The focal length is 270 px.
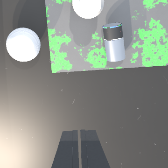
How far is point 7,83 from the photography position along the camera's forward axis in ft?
1.68

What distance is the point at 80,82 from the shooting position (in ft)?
1.71

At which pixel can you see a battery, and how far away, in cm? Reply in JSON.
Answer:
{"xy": [114, 42], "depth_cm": 45.9}

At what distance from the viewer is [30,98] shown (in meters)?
0.53

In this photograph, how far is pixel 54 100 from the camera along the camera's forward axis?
0.53 metres

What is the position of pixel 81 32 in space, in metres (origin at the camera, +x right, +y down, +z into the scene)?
(-0.005, -0.090, 0.483)

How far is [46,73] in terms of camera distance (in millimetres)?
510

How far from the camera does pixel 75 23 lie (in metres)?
0.48

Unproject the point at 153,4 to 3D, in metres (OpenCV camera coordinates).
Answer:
(0.120, -0.137, 0.473)

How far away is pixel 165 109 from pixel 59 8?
288 millimetres

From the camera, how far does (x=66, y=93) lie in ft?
1.73

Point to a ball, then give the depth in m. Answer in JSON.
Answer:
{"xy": [23, 44], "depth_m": 0.431}

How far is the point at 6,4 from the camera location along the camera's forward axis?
0.46 m

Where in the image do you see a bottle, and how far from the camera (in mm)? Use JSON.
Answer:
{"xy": [88, 8], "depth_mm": 365}

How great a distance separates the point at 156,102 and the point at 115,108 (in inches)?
3.25
